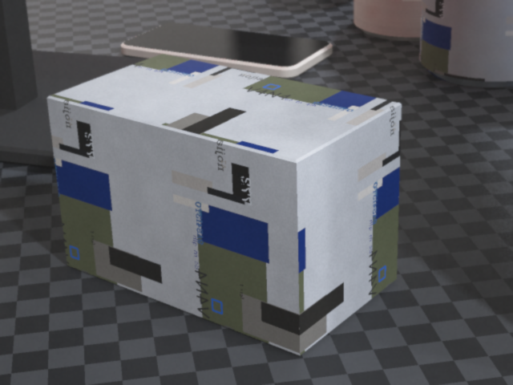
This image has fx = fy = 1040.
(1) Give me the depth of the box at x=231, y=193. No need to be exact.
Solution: It's 0.38 m away.
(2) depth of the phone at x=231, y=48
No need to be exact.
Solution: Around 0.73 m.
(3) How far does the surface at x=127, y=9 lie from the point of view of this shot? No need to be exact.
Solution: 0.87 m or so.
